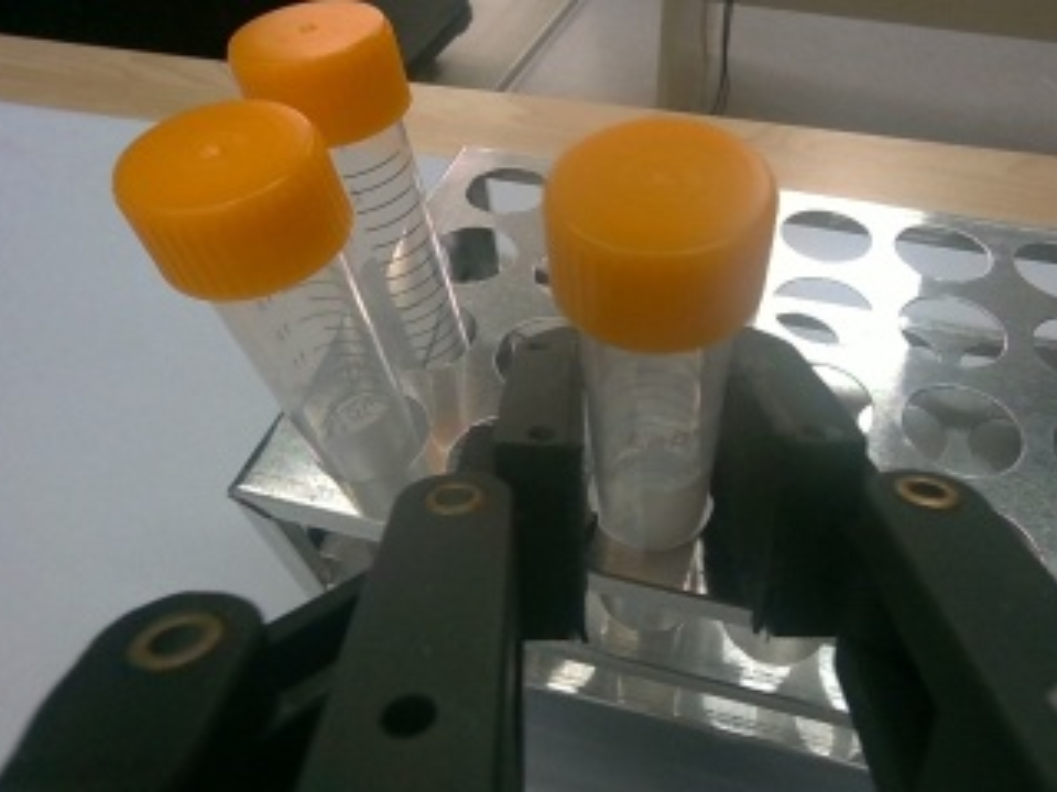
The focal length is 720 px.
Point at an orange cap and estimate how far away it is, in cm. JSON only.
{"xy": [226, 183], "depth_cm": 6.8}
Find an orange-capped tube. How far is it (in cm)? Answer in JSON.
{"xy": [658, 189], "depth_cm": 5.5}
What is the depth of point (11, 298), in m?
0.251
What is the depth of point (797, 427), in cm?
7.6
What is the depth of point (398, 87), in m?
0.093
